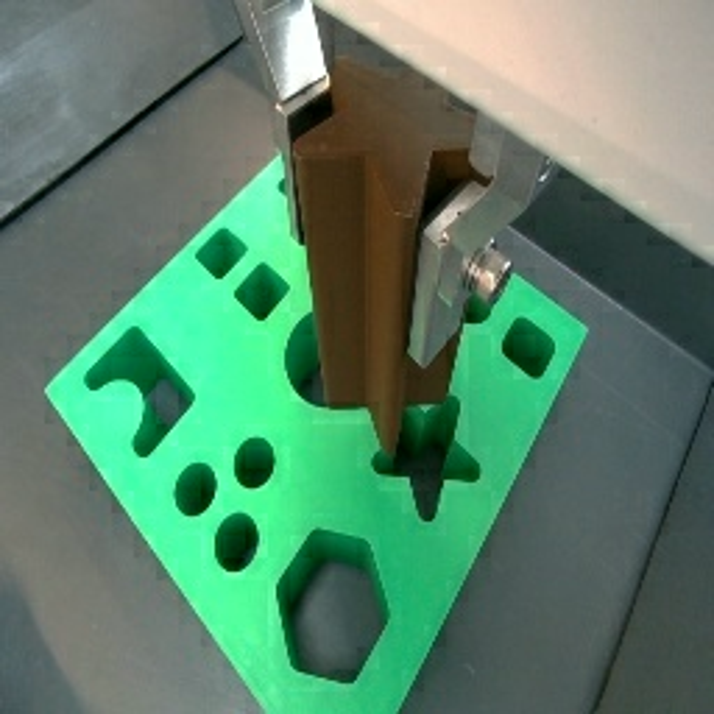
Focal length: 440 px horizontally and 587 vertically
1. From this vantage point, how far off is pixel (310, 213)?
Somewhere near 12.8 cm.
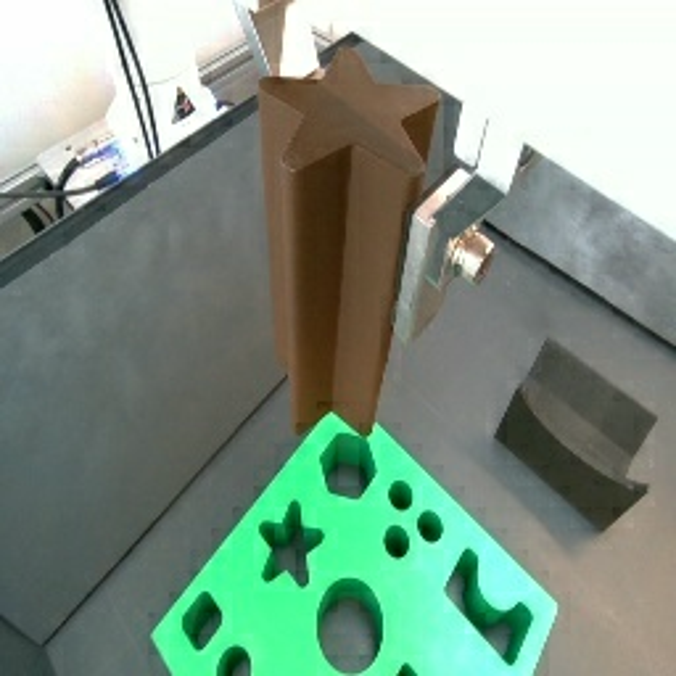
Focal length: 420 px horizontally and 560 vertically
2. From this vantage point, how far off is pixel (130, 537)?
Somewhere near 39.5 cm.
